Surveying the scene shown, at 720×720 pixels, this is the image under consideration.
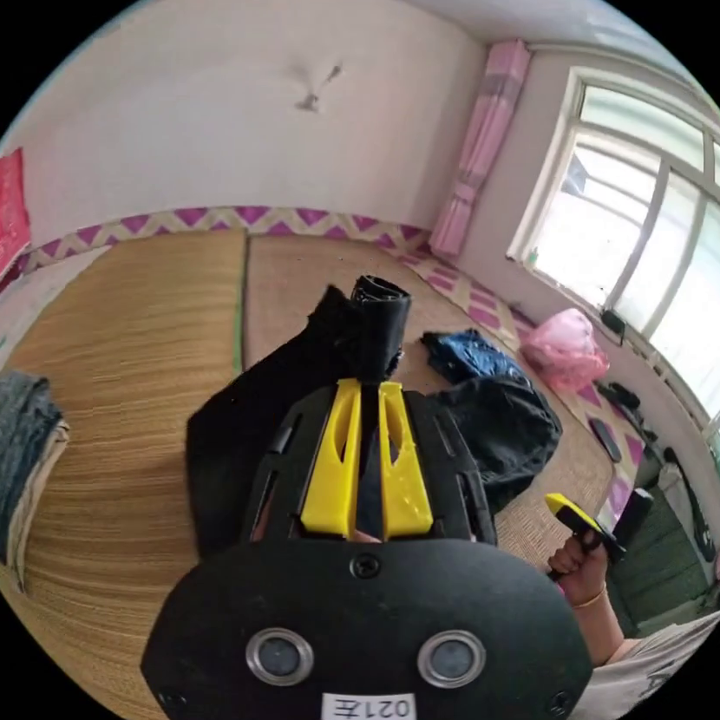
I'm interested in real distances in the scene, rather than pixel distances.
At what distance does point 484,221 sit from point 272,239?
1.998m

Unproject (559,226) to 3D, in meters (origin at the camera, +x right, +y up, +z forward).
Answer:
(1.776, 1.258, 1.575)

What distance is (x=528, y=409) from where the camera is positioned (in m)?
0.647

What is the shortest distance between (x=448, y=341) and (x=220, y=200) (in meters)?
2.198

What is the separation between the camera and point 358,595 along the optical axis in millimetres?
37

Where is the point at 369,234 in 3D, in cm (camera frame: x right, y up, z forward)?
(9.2, 132.9, 241.4)

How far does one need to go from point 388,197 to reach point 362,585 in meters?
2.815

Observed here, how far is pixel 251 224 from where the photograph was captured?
75.14 inches

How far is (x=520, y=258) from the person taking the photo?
185.2 centimetres

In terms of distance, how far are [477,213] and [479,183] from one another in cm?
32.9

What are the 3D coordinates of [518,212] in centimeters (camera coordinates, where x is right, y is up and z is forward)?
(141.2, 138.3, 171.3)

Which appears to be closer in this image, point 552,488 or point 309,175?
point 552,488

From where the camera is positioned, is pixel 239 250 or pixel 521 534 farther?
pixel 239 250

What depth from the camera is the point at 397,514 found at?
6.1 cm

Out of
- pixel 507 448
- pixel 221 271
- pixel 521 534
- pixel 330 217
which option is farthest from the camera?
pixel 330 217

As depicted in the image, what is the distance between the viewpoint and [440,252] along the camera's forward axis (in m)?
2.593

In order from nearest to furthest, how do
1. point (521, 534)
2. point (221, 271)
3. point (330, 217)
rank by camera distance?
1. point (521, 534)
2. point (221, 271)
3. point (330, 217)

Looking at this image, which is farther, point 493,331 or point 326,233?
point 326,233

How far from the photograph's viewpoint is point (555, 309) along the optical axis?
156.6 centimetres

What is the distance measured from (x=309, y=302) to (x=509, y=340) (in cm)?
115.2

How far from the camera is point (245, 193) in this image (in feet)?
5.715

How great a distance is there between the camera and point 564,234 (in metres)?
1.547

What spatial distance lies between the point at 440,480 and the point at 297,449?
0.050 meters
